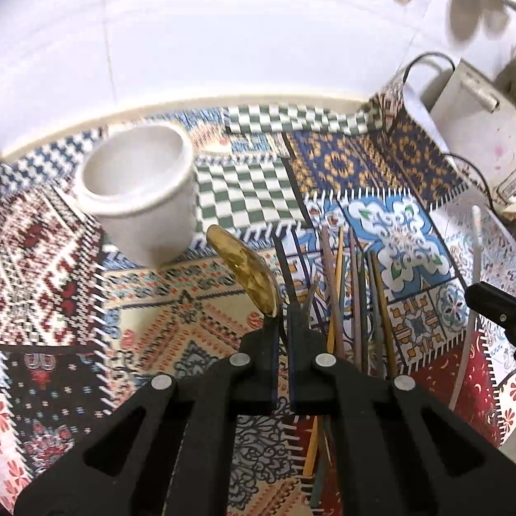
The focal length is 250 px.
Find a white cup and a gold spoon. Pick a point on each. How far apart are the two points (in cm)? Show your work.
White cup: pixel (144, 196), depth: about 13.0 cm
Gold spoon: pixel (247, 269), depth: about 12.7 cm
Offset in the image plane: about 7.6 cm
Depth offset = 13.0 - 12.7 = 0.3 cm
Total distance = sqrt(offset in the image plane^2 + depth offset^2) = sqrt(7.6^2 + 0.3^2) = 7.6 cm
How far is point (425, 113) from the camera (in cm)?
30.6
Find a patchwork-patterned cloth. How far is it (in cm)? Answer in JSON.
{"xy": [77, 310], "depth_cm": 16.4}
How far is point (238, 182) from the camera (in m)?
0.266
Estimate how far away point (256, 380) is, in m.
0.073
